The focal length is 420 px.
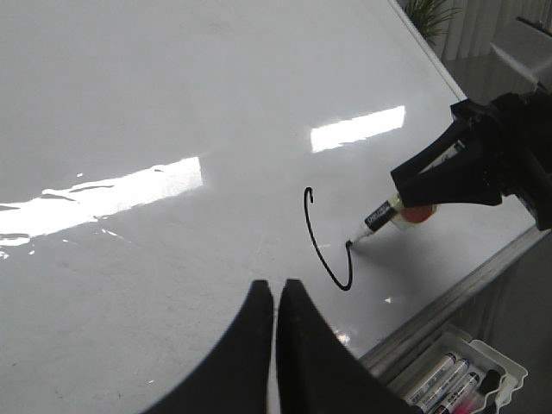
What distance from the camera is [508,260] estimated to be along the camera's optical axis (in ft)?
1.552

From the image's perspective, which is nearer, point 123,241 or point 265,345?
point 265,345

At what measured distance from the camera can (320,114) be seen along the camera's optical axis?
438 millimetres

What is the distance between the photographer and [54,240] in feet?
0.914

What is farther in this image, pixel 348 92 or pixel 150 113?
pixel 348 92

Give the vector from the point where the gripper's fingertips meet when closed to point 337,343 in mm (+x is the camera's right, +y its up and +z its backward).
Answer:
(12, 4, 34)

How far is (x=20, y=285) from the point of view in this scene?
0.261 metres

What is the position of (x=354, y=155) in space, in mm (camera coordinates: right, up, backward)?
(79, 35, -433)

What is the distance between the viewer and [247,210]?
0.350 metres

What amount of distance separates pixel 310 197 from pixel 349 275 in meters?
0.077

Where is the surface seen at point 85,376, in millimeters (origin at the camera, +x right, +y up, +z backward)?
(-114, -111, -256)

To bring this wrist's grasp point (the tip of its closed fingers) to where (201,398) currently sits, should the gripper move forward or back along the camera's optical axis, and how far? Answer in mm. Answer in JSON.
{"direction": "back", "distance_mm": 54}

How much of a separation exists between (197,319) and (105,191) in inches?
4.40

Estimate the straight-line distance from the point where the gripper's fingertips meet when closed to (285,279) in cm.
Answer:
22.5

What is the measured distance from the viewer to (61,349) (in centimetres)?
25.6

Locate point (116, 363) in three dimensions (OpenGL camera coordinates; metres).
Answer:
(-0.099, -0.107, -0.265)

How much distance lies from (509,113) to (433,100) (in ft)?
0.835

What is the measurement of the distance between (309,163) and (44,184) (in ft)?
0.721

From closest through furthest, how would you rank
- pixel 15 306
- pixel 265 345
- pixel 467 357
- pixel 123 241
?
1. pixel 265 345
2. pixel 15 306
3. pixel 123 241
4. pixel 467 357

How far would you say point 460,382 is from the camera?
50.9 cm

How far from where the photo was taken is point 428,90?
1.840ft

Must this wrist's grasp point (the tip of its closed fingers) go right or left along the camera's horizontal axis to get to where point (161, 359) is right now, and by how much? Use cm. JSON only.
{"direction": "left", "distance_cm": 7.4}

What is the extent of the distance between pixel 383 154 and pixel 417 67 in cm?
19.0

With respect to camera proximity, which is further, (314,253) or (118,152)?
(314,253)

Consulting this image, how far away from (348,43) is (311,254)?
29.1 centimetres

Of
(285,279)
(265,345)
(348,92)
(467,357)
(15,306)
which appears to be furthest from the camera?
(467,357)

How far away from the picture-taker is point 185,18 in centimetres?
40.8
